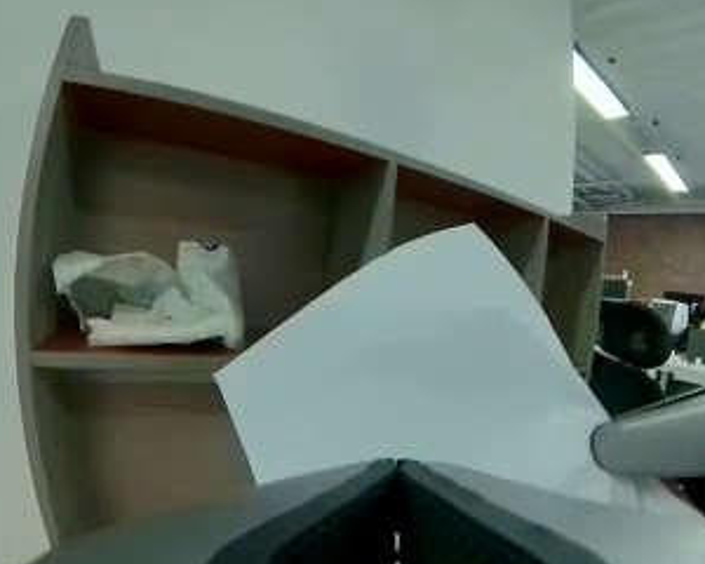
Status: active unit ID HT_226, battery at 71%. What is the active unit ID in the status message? The active unit ID is HT_226.
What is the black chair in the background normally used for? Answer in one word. Sitting
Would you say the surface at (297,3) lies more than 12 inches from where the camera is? Yes.
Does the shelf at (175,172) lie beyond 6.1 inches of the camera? Yes.
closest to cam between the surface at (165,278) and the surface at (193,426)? The surface at (165,278).
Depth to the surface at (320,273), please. 18.7 inches.
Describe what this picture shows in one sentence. A gripper's view of a large white sheet in front of a wooden shelving unit holding a crumpled white plastic-looking item, with an office area and ceiling lights in the background on the right.
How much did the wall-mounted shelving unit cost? The photo doesn't show what the shelving unit cost, so I can't tell.
